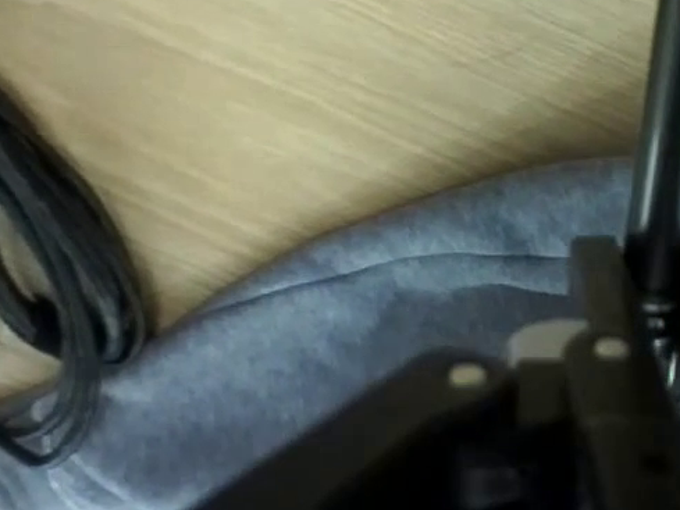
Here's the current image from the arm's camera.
(1) Is the spot at pixel 377,455 nearer the camera than the spot at pixel 107,91 is? Yes or no?
Solution: yes
(2) Depth estimate for the spot at pixel 21,36, please. In centimetres, please.
Solution: 39.0 centimeters
(3) What distance is there between the spot at pixel 278,277 and the spot at pixel 107,91, in centimetres?
Solution: 9.5 centimeters
(4) The spot at pixel 456,343 — depth, in centimetres?
Solution: 39.3 centimeters
